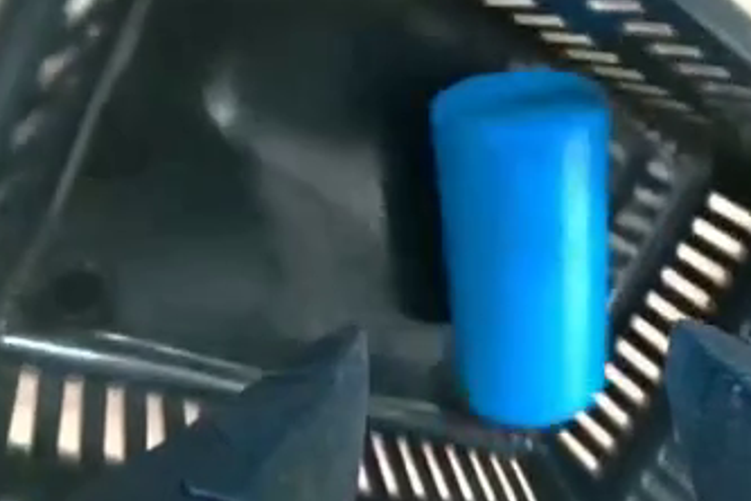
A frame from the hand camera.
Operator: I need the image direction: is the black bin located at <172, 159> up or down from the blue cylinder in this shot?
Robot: Up.
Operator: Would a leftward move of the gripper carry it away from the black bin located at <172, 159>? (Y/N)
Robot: N.
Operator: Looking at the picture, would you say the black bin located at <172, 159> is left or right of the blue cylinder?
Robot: Left.
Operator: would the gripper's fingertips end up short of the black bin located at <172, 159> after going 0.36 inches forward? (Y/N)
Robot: Y.
